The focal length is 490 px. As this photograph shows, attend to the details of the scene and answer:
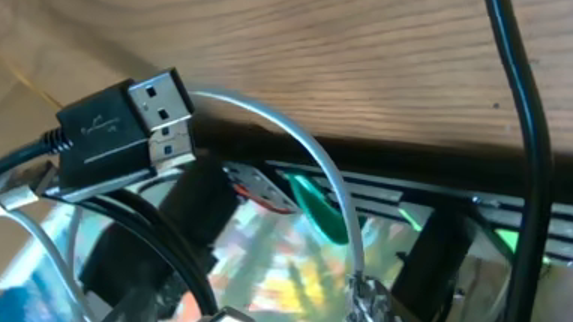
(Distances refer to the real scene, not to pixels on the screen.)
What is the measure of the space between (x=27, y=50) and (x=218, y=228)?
15.85 inches

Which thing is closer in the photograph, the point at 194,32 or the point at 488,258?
the point at 488,258

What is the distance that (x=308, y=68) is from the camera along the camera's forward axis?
0.831ft

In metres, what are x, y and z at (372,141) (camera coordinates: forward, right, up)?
(0.286, 0.049, 0.012)

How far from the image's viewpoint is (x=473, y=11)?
161mm

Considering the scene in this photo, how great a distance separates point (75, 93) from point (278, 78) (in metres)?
0.513

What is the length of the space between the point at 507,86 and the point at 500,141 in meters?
0.041

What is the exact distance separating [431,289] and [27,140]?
0.828 metres

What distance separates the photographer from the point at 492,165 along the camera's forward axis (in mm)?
230

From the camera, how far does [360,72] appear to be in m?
0.229

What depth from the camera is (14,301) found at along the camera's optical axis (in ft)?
2.840

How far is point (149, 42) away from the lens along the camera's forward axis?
13.70 inches

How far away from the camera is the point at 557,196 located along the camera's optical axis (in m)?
0.208

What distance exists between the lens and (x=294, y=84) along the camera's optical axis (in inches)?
10.94

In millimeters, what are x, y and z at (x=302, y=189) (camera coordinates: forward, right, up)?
(346, 10, -20)

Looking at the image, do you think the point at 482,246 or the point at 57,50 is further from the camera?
the point at 57,50

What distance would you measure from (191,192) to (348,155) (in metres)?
0.169

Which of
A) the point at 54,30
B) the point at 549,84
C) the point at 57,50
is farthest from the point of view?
the point at 57,50

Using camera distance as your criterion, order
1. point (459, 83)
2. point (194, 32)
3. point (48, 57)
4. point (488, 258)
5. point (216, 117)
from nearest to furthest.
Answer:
point (459, 83) → point (488, 258) → point (194, 32) → point (216, 117) → point (48, 57)

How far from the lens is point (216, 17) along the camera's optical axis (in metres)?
0.259

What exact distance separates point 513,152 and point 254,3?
0.438 feet

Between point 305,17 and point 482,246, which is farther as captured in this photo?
point 482,246

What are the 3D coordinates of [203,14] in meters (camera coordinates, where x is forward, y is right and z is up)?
(0.265, -0.047, 0.082)
